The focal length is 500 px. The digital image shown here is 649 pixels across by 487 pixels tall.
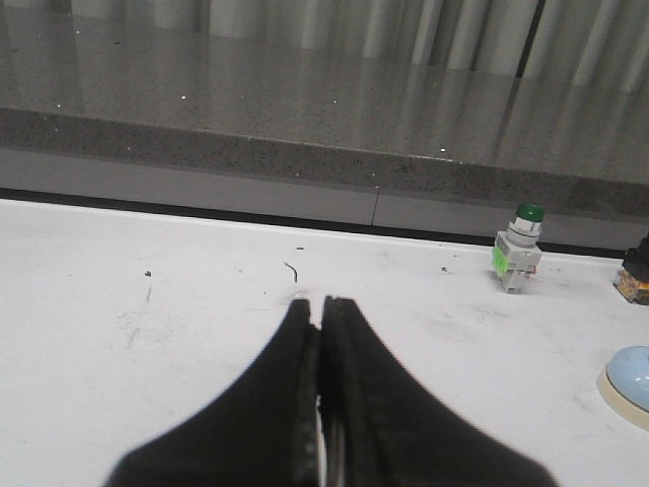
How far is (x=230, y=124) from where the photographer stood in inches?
19.59

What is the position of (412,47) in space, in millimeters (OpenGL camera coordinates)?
(178, 360, -1027)

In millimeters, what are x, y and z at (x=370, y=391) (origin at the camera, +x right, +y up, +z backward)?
(8, -28, -84)

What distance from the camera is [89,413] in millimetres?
289

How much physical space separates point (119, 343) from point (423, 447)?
32.2 centimetres

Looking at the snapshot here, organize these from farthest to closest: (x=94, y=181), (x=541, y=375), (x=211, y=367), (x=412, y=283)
(x=94, y=181) > (x=412, y=283) > (x=541, y=375) > (x=211, y=367)

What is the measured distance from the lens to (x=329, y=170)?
1.617ft

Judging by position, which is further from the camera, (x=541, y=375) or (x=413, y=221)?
(x=413, y=221)

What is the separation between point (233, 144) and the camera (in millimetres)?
476

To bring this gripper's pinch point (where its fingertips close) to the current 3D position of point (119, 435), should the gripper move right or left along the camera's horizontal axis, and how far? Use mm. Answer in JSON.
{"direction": "left", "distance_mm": 114}

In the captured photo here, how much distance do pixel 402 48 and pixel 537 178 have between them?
61.9 centimetres

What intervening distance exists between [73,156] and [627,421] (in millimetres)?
505

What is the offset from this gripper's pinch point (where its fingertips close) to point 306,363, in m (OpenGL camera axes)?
(-0.003, 0.005, 0.017)

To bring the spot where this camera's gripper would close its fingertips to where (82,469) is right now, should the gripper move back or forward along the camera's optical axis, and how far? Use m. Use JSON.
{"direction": "forward", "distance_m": 0.143}

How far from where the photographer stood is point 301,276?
0.445 metres

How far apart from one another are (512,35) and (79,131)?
0.872 m

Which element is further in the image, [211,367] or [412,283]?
[412,283]

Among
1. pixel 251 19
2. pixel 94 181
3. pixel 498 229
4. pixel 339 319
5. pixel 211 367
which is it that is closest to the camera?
pixel 339 319

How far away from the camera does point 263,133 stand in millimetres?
490

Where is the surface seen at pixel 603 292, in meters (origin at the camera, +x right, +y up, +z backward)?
(0.273, -0.068, -0.494)

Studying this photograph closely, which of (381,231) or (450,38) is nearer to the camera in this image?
(381,231)

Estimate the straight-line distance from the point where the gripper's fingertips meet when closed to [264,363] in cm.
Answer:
2.9

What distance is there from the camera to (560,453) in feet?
1.022

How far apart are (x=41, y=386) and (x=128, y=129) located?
245 millimetres

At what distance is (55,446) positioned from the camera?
268 millimetres

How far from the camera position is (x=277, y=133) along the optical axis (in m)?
0.496

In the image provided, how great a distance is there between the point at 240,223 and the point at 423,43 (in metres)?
0.678
